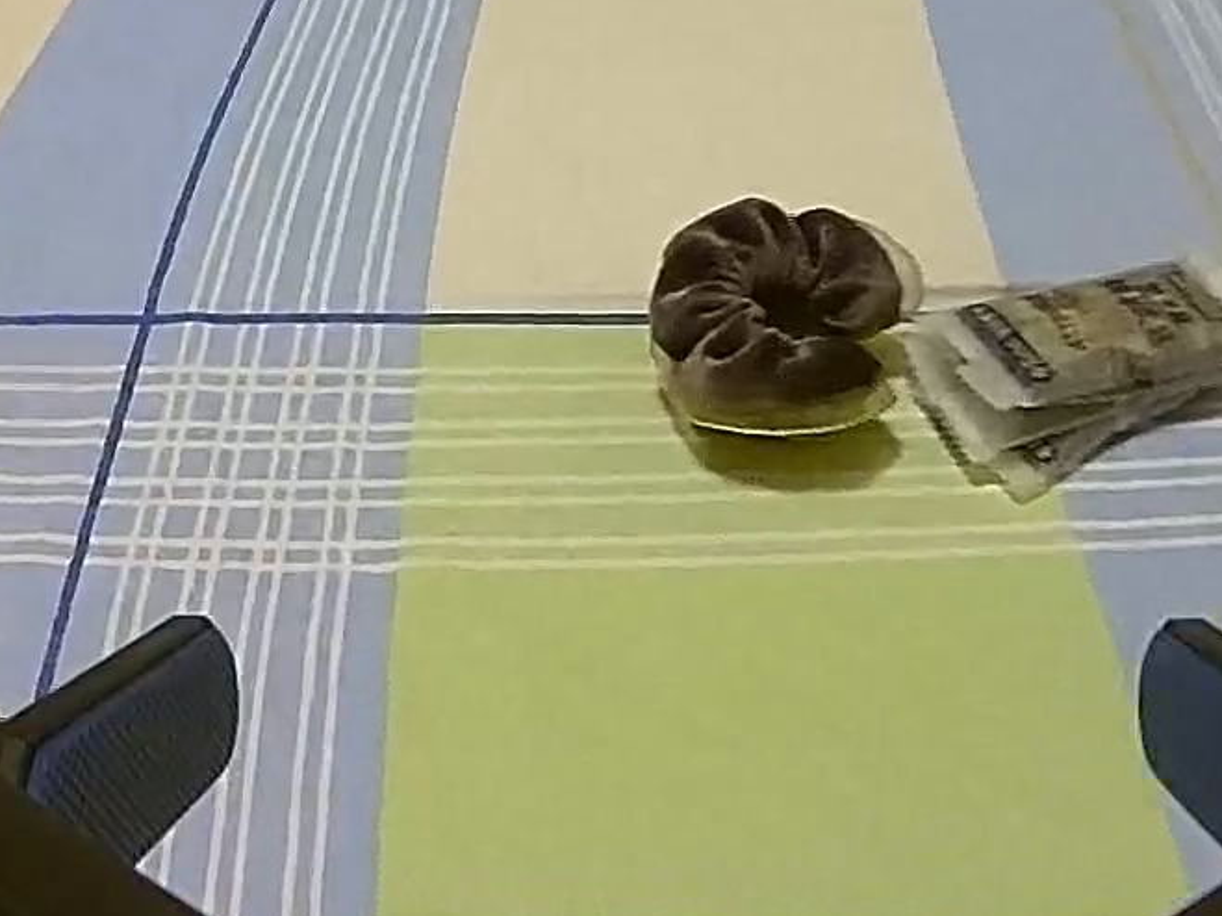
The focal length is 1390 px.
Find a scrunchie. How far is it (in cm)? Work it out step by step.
Location: (774, 301)
Edges: (651, 304), (901, 316)
Apparent size = sqrt((901 - 651)**2 + (316 - 304)**2) = 250 px
True size ~ 5.6 cm
Depth = focal length * true size / apparent size = 1390 * 5.6 / 250 = 31.1 cm
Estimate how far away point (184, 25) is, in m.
0.428
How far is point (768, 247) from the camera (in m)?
0.306
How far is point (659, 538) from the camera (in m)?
0.288
